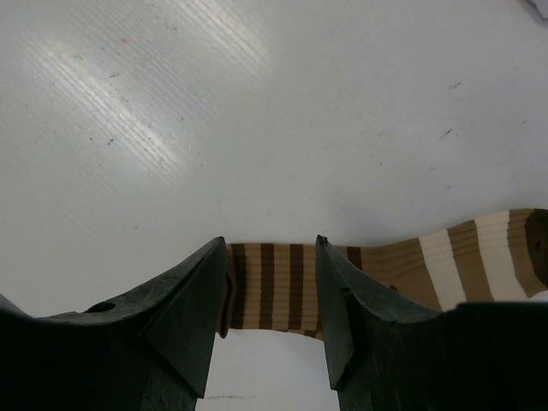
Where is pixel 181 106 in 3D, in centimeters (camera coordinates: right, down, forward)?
(-8.0, -7.7, 26.7)

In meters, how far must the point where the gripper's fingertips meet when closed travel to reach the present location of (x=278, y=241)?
0.138

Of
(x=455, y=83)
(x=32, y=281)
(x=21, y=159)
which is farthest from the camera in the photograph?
(x=32, y=281)

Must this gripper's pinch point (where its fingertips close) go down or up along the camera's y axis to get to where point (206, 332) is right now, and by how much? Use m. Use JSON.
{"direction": "down", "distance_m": 0.026}

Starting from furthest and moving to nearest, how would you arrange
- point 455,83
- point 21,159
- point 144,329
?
point 21,159 → point 455,83 → point 144,329

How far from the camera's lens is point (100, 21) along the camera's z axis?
0.257 metres

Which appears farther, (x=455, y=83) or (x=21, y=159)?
(x=21, y=159)

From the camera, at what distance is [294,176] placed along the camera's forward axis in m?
0.276

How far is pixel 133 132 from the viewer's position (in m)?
0.272

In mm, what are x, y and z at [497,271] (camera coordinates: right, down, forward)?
(180, 57, 278)

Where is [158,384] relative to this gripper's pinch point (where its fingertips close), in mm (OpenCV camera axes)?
(-21, 21, -76)

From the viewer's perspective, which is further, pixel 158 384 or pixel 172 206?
pixel 172 206

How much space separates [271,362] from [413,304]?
26.6 centimetres

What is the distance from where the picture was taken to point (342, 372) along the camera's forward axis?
0.086 m

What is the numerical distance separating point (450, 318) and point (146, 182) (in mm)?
278

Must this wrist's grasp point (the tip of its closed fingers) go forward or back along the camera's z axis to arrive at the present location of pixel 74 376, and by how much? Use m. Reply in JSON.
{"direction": "back", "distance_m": 0.100}

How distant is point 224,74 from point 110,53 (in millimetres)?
91

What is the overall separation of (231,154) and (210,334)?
17.7cm

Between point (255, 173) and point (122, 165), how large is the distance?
0.111 metres

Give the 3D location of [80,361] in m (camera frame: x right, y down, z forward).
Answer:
(-0.030, 0.024, 0.050)

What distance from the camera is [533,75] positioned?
255 millimetres

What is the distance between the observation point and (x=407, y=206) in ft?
0.910

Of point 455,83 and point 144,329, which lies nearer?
point 144,329

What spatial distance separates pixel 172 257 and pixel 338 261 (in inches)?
8.41

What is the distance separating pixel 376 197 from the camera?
277mm

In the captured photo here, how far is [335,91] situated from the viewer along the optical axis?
0.262 m

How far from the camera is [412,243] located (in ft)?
0.914
